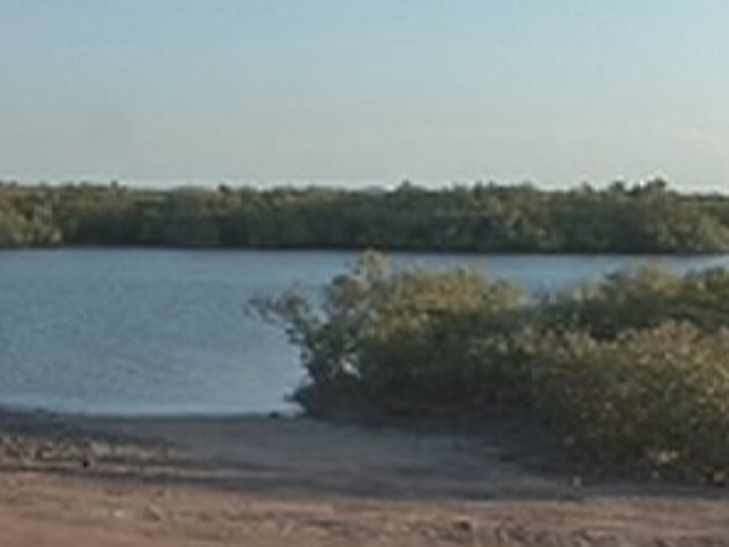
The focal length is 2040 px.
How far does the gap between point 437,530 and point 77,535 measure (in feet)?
7.45

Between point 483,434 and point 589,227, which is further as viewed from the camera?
point 589,227

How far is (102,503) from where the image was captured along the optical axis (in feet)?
46.0

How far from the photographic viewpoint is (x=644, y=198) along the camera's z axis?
7189 cm

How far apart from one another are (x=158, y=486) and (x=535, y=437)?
4.94 meters

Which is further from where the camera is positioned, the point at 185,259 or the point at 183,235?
the point at 183,235

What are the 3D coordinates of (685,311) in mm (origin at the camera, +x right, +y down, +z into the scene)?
(3444, 409, 21787)

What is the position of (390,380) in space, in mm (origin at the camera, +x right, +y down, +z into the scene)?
(294, 1212, 23090)

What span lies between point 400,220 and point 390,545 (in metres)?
62.2

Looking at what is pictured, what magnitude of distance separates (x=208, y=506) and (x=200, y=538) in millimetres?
1991

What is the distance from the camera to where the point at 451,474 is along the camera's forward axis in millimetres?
16988

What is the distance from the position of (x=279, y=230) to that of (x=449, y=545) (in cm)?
6683

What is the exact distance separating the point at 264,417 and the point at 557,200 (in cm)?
4792

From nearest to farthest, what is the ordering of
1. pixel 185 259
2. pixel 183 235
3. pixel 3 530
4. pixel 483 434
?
1. pixel 3 530
2. pixel 483 434
3. pixel 185 259
4. pixel 183 235

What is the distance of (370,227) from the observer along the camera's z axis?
7538 centimetres

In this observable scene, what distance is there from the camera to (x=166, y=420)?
22889 mm

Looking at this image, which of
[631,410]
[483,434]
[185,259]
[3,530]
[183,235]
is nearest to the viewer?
[3,530]

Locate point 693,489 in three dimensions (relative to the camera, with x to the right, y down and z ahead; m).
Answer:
(2.59, 1.70, 16.00)

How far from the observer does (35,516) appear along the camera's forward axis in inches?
514

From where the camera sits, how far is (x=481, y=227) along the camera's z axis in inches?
2765

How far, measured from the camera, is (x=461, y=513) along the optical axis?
14144 mm

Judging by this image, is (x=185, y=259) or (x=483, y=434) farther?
(x=185, y=259)

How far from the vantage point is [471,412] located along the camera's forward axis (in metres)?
21.7
